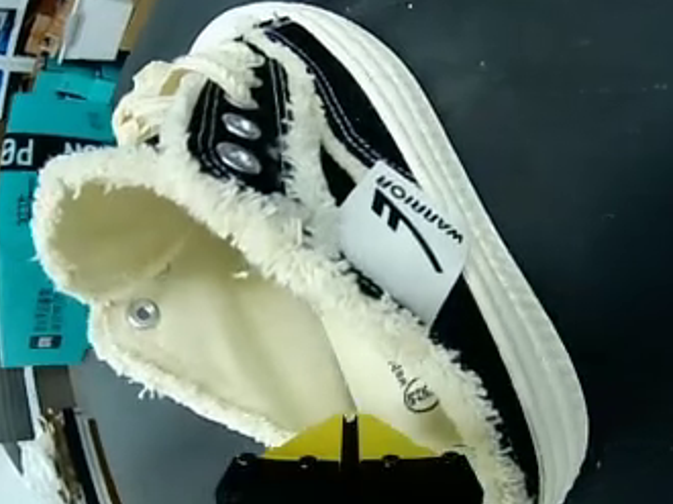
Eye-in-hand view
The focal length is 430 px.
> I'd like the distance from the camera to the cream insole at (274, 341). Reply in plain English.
137 millimeters.
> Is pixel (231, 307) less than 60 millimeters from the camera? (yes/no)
No
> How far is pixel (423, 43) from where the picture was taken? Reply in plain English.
I'd say 161 millimeters.
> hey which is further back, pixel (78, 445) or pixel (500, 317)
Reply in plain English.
Pixel (78, 445) is deeper.
